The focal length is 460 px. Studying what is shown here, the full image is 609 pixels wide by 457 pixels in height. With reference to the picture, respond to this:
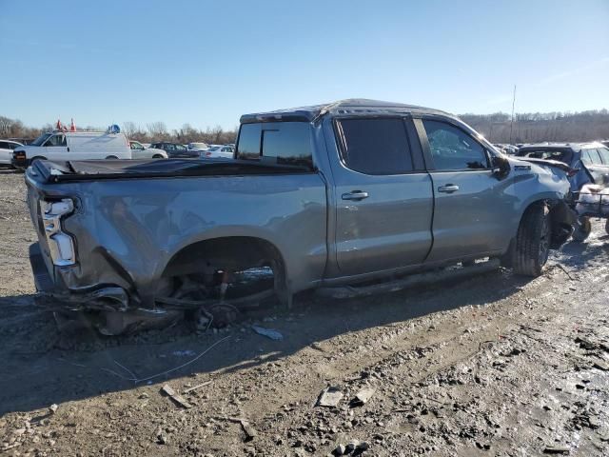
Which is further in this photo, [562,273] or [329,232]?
[562,273]

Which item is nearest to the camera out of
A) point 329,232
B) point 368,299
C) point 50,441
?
point 50,441

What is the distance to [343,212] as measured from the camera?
158 inches

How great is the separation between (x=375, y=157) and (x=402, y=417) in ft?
7.89

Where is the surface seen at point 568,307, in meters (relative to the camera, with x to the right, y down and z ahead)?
(2.67, 0.80, 4.70)

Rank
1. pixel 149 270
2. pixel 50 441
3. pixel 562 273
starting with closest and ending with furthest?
1. pixel 50 441
2. pixel 149 270
3. pixel 562 273

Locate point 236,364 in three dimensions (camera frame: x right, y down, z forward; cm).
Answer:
(-50, 100, 341)

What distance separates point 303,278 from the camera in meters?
4.04

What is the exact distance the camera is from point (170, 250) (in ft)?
11.1

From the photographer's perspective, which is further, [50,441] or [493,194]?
[493,194]

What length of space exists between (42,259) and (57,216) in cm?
105

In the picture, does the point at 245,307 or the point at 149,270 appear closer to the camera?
the point at 149,270

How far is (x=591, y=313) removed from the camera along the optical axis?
4.52 metres

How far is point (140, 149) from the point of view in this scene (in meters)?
28.2

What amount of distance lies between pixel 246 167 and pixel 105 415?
2.45 meters

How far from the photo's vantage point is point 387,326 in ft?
13.6

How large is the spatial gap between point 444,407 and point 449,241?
2210mm

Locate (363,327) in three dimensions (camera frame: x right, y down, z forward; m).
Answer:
(0.52, 0.87, 4.12)

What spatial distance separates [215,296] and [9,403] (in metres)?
1.68

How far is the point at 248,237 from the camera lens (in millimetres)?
3818

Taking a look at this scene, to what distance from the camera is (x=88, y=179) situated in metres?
3.14

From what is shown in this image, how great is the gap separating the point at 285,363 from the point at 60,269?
1728 millimetres

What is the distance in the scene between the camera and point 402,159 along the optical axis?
4.51 m
